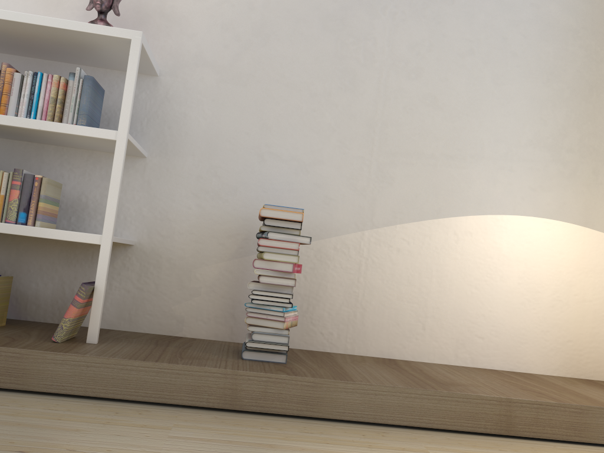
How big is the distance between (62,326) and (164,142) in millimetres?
1090

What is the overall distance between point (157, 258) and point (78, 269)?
0.40 metres

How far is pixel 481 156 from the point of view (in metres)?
2.95

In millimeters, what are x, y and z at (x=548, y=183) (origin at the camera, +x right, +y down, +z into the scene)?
(1407, -247, 2982)

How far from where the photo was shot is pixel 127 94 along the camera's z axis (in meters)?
2.32

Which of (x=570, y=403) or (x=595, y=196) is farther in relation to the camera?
(x=595, y=196)

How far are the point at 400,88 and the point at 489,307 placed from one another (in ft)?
4.31

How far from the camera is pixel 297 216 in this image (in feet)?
7.78

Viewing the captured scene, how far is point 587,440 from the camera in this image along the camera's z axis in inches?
85.2

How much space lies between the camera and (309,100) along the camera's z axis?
2875mm

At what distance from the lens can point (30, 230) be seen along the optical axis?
88.3 inches

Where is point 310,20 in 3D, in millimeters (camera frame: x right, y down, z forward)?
(48, -1143, 2908)

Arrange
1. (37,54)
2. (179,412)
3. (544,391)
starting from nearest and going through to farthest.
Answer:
(179,412)
(544,391)
(37,54)

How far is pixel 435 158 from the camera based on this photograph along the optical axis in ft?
9.59

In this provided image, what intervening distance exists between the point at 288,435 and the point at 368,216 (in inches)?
53.4

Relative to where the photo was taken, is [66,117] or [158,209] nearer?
[66,117]

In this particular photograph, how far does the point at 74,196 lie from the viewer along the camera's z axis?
271cm

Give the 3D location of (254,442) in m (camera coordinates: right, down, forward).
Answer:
(-0.16, 0.71, 1.73)

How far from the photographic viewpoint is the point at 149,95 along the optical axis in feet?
9.15

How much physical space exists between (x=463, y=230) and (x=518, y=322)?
60 cm

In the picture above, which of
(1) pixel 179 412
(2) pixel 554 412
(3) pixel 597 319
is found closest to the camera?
(1) pixel 179 412

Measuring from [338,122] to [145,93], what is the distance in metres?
1.05
